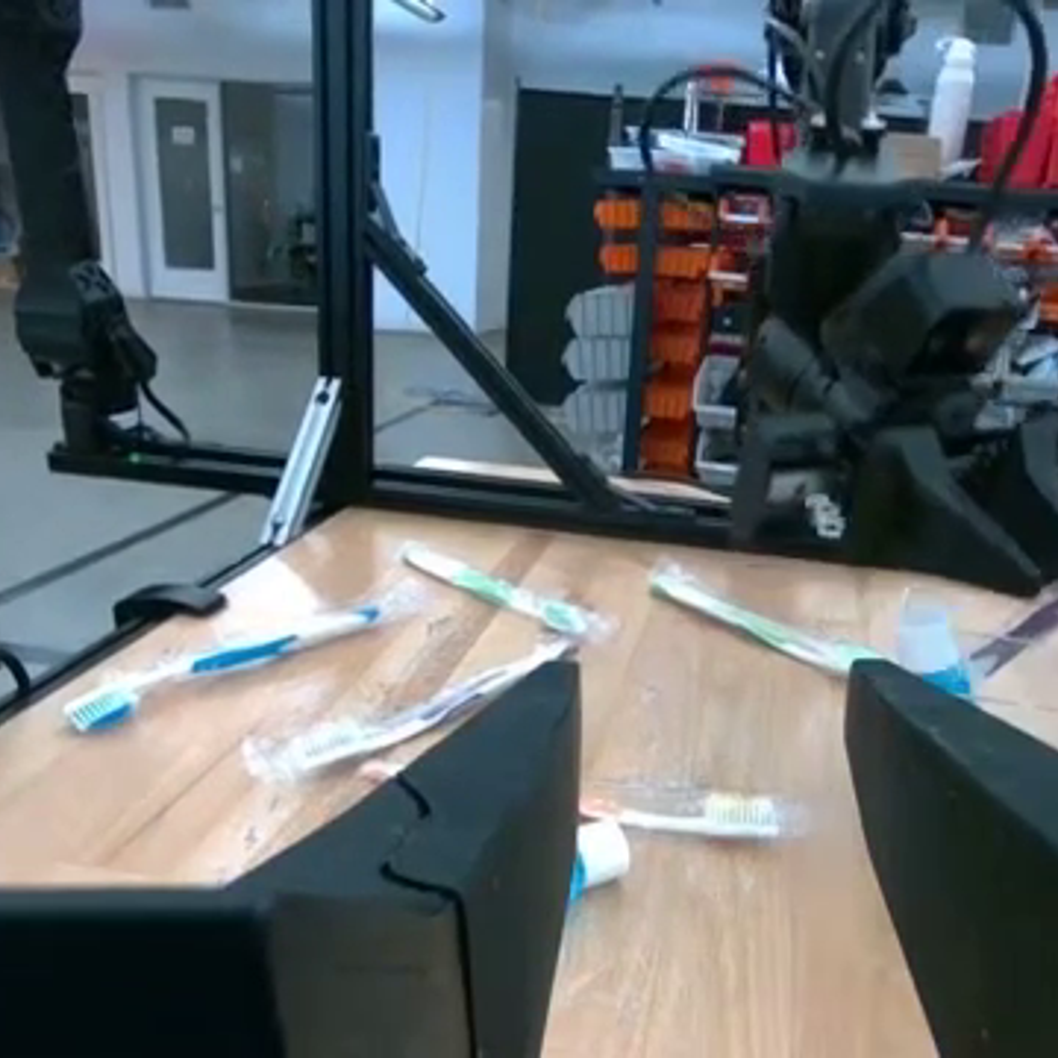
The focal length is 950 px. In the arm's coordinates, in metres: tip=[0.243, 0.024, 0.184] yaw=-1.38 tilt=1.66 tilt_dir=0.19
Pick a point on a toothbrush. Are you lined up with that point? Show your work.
Toothbrush: pixel (104, 706)
Where the gripper would land if it went straight down: below the image
Offset right in the image: about -0.244 m
Offset up in the image: about 0.309 m
Image right, in the arm's axes = (cos(yaw), sin(yaw)) = (cos(-1.38), sin(-1.38)) = (0.190, -0.982)
Image up, in the arm's axes = (-sin(yaw), cos(yaw)) = (0.982, 0.190)
Move = offset right * image right + offset up * image up = -0.244 * (0.190, -0.982) + 0.309 * (0.982, 0.190) = (0.257, 0.298) m
Goal = tip + move = (0.243, 0.024) + (0.257, 0.298) = (0.500, 0.322) m
Distance to move = sqrt(0.257^2 + 0.298^2) = 0.394 m
Lined up (within 0.02 m)? 0.394 >= 0.02, so no
